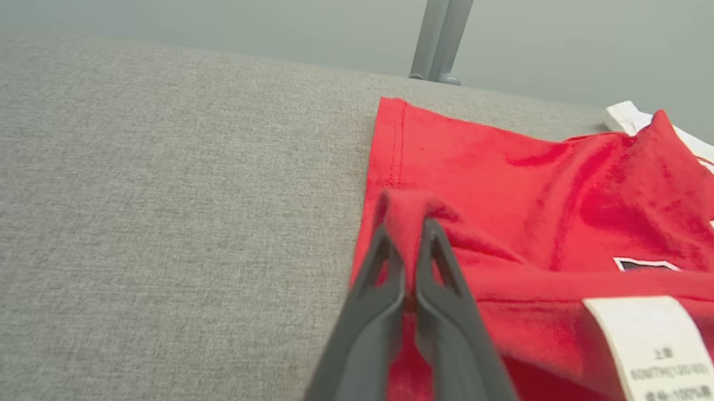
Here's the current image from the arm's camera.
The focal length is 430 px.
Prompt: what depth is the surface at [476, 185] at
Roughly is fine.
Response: Roughly 24 cm.

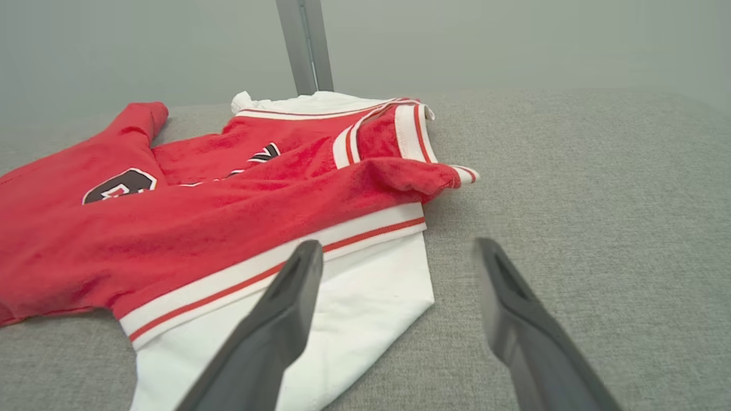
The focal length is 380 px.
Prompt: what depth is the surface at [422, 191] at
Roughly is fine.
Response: Roughly 20 cm.

